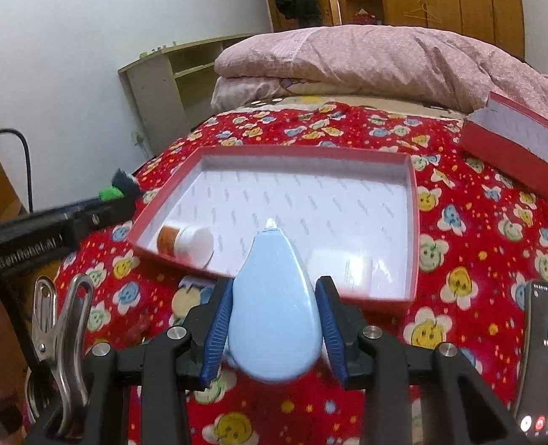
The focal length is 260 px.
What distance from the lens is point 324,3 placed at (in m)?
2.125

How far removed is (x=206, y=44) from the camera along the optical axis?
52.13 inches

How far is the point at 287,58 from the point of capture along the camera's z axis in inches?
25.60

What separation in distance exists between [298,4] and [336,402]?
3148 mm

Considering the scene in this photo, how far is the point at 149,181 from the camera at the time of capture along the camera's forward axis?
39.0cm

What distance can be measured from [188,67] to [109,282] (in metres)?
1.560

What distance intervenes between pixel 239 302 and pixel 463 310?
18.2cm

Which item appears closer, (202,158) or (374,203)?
(374,203)

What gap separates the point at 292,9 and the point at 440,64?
2597 mm

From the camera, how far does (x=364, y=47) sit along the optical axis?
59.1 centimetres

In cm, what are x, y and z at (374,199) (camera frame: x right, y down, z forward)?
(10.7, -2.4, 26.0)

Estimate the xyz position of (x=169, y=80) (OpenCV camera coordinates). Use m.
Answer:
(-0.552, -0.743, 1.135)

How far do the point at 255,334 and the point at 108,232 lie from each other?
317mm

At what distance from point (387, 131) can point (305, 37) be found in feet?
1.790

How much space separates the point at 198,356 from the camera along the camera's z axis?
6.9cm

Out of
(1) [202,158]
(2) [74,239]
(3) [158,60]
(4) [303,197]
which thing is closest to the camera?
(2) [74,239]

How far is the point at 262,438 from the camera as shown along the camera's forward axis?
0.134 m

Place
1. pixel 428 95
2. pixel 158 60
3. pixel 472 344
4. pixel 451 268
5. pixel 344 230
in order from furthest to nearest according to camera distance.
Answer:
pixel 158 60 > pixel 428 95 > pixel 344 230 > pixel 451 268 > pixel 472 344

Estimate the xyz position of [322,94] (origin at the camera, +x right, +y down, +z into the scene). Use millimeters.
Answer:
(138, -366, 674)

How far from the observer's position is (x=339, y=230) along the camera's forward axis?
0.243 metres

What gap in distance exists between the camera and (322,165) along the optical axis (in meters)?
0.301

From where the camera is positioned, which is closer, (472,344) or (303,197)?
(472,344)

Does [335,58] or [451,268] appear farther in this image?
[335,58]
